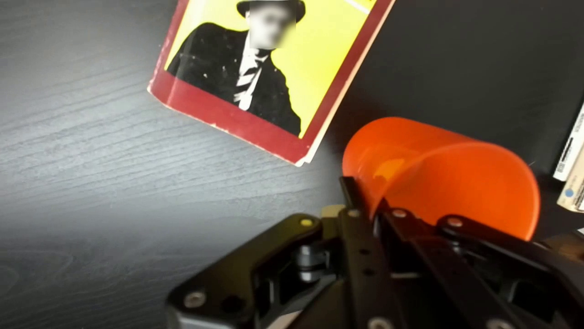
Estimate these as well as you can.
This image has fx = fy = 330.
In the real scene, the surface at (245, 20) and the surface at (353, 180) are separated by 103 millimeters, point to point.
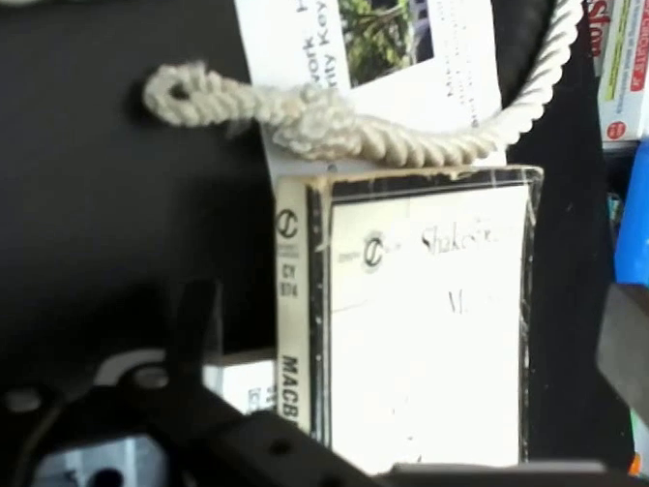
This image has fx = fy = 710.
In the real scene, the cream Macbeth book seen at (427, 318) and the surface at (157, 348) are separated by 74 millimeters, point to point.
